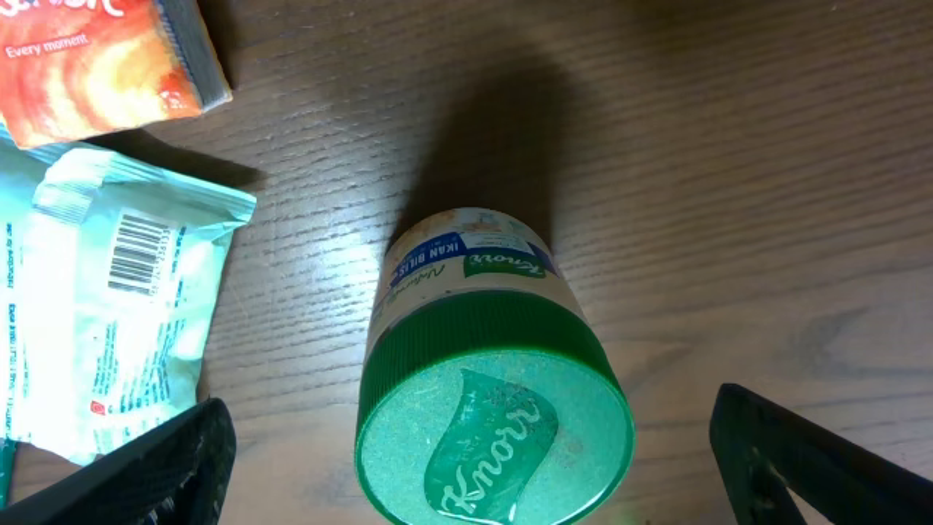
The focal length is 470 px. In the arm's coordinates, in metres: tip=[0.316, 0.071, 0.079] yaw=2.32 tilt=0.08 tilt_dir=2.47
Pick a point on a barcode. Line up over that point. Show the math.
Barcode: pixel (143, 235)
Going straight down, the gripper lands at: (458, 406)
Gap right in the image ≈ -0.091 m
Gap up in the image ≈ 0.019 m
Image right, in the arm's axes = (cos(yaw), sin(yaw)) = (cos(2.32), sin(2.32)) = (-0.681, 0.732)
Image up, in the arm's axes = (-sin(yaw), cos(yaw)) = (-0.732, -0.681)
Move = gap right × image right + gap up × image up = -0.091 × (-0.681, 0.732) + 0.019 × (-0.732, -0.681) = (0.048, -0.080) m
New position = tip + move = (0.316, 0.071) + (0.048, -0.080) = (0.364, -0.009) m
Distance to move = √(0.048² + (-0.080)²) = 0.093 m
Lined up already (within 0.02 m)? 0.093 ≥ 0.02, so no
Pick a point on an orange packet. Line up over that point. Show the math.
Orange packet: pixel (108, 60)
Going straight down, the gripper lands at: (458, 406)
Gap right in the image ≈ -0.082 m
Gap up in the image ≈ 0.068 m
Image right, in the arm's axes = (cos(yaw), sin(yaw)) = (cos(2.32), sin(2.32)) = (-0.681, 0.732)
Image up, in the arm's axes = (-sin(yaw), cos(yaw)) = (-0.732, -0.681)
Move = gap right × image right + gap up × image up = -0.082 × (-0.681, 0.732) + 0.068 × (-0.732, -0.681) = (0.006, -0.106) m
New position = tip + move = (0.316, 0.071) + (0.006, -0.106) = (0.322, -0.035) m
Distance to move = √(0.006² + (-0.106)²) = 0.106 m
Lined up already (within 0.02 m)? 0.106 ≥ 0.02, so no
